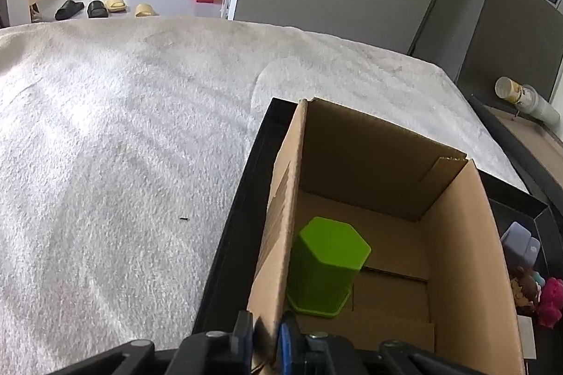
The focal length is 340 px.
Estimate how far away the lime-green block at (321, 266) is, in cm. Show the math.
Physical span ~ 7.0 cm
Edges: (300, 312), (343, 222)
Span in pixels = sqrt((343 - 300)**2 + (312 - 222)**2) = 100 px
Distance = focal length * physical span / span in pixels = 340 * 7.0 / 100 = 23.8 cm
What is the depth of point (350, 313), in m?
0.248
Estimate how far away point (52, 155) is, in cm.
29.4
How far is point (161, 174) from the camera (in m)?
0.304
